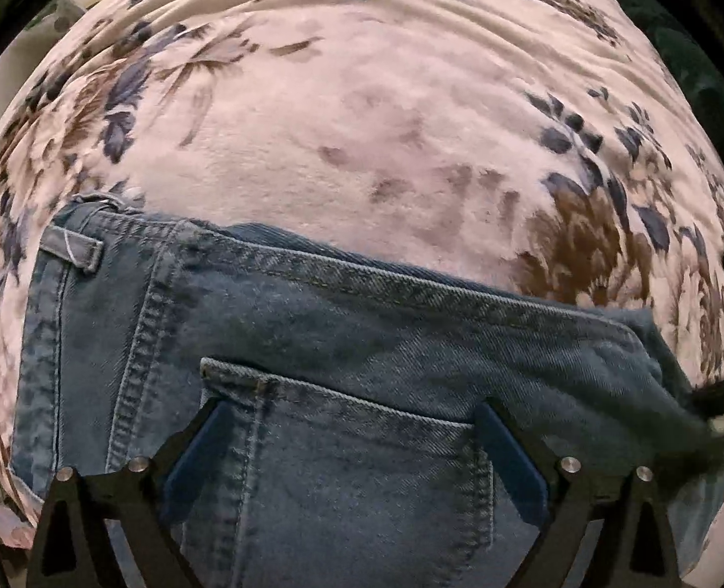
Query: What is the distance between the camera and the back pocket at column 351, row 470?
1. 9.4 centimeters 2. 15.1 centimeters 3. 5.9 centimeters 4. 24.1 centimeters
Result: 1
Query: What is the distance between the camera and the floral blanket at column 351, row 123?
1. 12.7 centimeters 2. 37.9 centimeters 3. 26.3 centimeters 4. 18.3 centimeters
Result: 1
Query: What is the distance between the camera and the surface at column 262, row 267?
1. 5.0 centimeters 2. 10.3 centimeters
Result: 2
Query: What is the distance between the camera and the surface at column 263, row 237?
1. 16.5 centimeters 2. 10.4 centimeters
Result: 2
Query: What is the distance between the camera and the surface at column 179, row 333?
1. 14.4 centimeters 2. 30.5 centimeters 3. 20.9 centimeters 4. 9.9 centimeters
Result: 4
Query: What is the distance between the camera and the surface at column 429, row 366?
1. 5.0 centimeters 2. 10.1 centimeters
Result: 2
